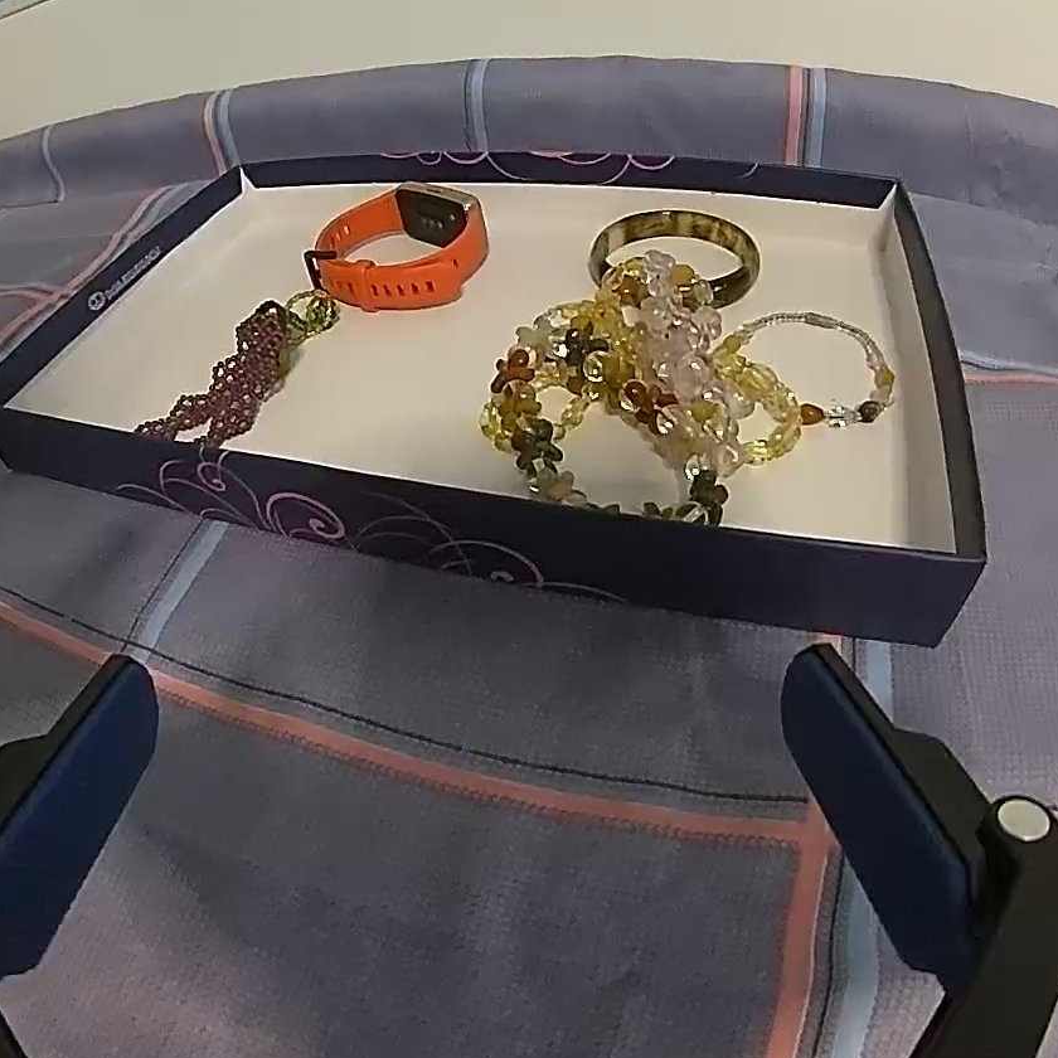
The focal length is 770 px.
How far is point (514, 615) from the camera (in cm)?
17.4
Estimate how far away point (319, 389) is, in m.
0.25
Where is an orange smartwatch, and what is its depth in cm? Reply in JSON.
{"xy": [430, 213], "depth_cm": 29.8}
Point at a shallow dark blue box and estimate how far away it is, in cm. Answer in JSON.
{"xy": [904, 595], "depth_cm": 13.8}
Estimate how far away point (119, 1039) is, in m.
0.10
